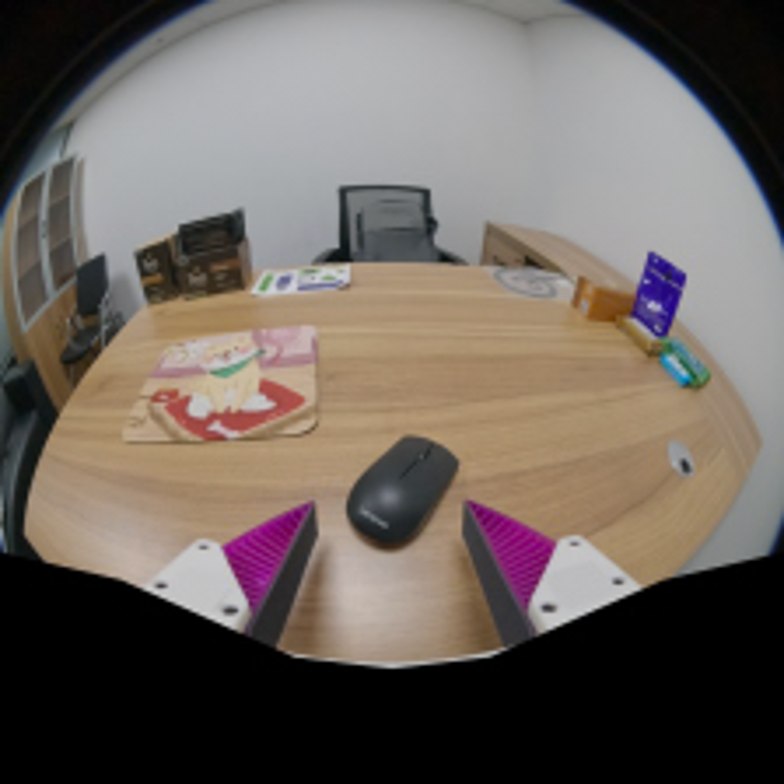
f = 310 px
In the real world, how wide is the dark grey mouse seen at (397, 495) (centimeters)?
5.3 cm
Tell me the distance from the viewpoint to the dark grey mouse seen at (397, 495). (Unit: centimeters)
21.2 cm
